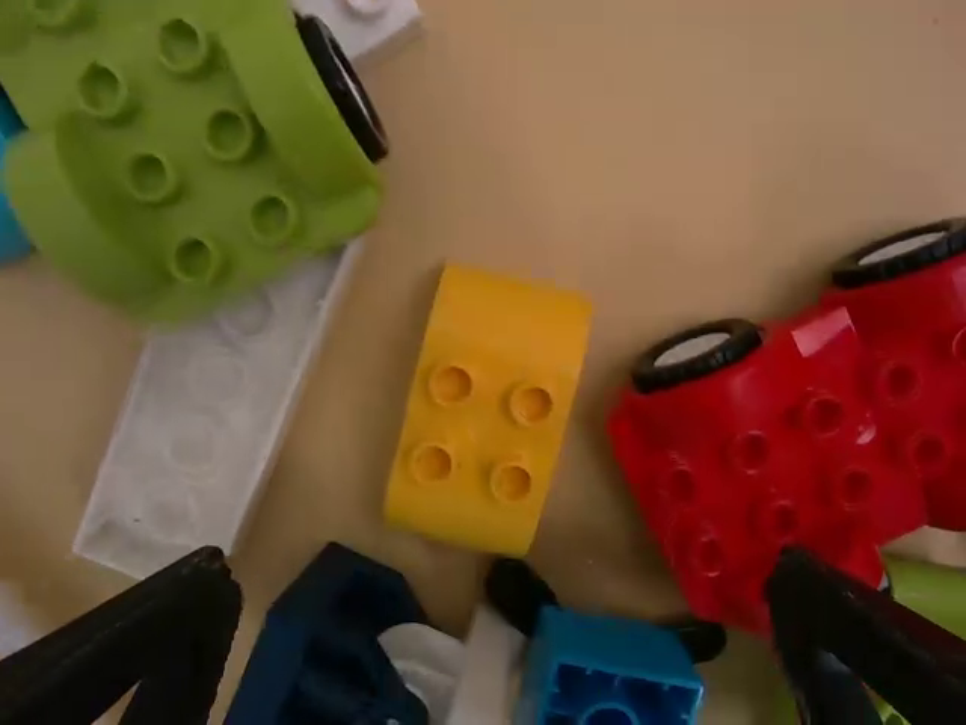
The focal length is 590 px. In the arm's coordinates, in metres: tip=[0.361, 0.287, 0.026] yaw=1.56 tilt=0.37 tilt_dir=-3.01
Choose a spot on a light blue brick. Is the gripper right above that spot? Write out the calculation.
Light blue brick: pixel (612, 671)
Spot straight below the gripper: (506, 523)
Offset right in the picture ≈ 0.020 m
Offset up in the picture ≈ -0.026 m
Picture right, in the arm's axes = (cos(yaw), sin(yaw)) = (cos(1.56), sin(1.56)) = (0.011, 1.000)
Picture up, in the arm's axes = (-sin(yaw), cos(yaw)) = (-1.000, 0.011)
Move = offset right × picture right + offset up × picture up = 0.020 × (0.011, 1.000) + (-0.026) × (-1.000, 0.011) = (0.026, 0.020) m
New position = tip + move = (0.361, 0.287) + (0.026, 0.020) = (0.387, 0.307) m
Length of the move = √(0.026² + 0.020²) = 0.033 m
Lined up (within 0.02 m)? 0.033 ≥ 0.02, so no
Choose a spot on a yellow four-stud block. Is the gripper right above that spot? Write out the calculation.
Yellow four-stud block: pixel (491, 410)
Spot straight below the gripper: (506, 523)
Offset right in the picture ≈ -0.003 m
Offset up in the picture ≈ 0.024 m
Picture right, in the arm's axes = (cos(yaw), sin(yaw)) = (cos(1.56), sin(1.56)) = (0.011, 1.000)
Picture up, in the arm's axes = (-sin(yaw), cos(yaw)) = (-1.000, 0.011)
Move = offset right × picture right + offset up × picture up = -0.003 × (0.011, 1.000) + 0.024 × (-1.000, 0.011) = (-0.024, -0.003) m
New position = tip + move = (0.361, 0.287) + (-0.024, -0.003) = (0.337, 0.284) m
Length of the move = √((-0.024)² + (-0.003)²) = 0.024 m
Lined up (within 0.02 m)? 0.024 ≥ 0.02, so no
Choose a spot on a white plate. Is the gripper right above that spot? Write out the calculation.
White plate: pixel (213, 410)
Spot straight below the gripper: (506, 523)
Offset right in the picture ≈ -0.063 m
Offset up in the picture ≈ 0.023 m
Picture right, in the arm's axes = (cos(yaw), sin(yaw)) = (cos(1.56), sin(1.56)) = (0.011, 1.000)
Picture up, in the arm's axes = (-sin(yaw), cos(yaw)) = (-1.000, 0.011)
Move = offset right × picture right + offset up × picture up = -0.063 × (0.011, 1.000) + 0.023 × (-1.000, 0.011) = (-0.024, -0.063) m
New position = tip + move = (0.361, 0.287) + (-0.024, -0.063) = (0.337, 0.224) m
Length of the move = √((-0.024)² + (-0.063)²) = 0.067 m
Lined up (within 0.02 m)? 0.067 ≥ 0.02, so no
